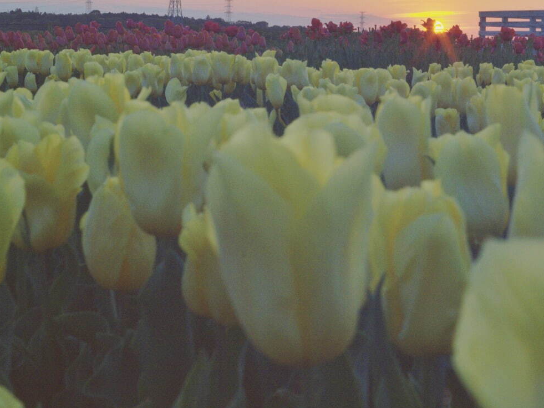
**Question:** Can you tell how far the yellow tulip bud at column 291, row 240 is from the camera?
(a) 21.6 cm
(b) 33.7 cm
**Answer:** b

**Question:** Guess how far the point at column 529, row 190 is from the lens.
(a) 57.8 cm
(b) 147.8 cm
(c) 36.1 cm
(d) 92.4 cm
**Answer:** c

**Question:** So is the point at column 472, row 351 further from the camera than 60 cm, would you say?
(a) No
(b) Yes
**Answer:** a

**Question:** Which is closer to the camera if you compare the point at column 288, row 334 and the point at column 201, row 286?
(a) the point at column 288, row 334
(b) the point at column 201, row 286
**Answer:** a

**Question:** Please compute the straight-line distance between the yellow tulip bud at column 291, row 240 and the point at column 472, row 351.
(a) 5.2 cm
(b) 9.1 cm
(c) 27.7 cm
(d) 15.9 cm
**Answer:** b

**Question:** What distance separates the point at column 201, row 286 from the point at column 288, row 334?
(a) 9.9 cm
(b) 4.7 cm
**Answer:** a

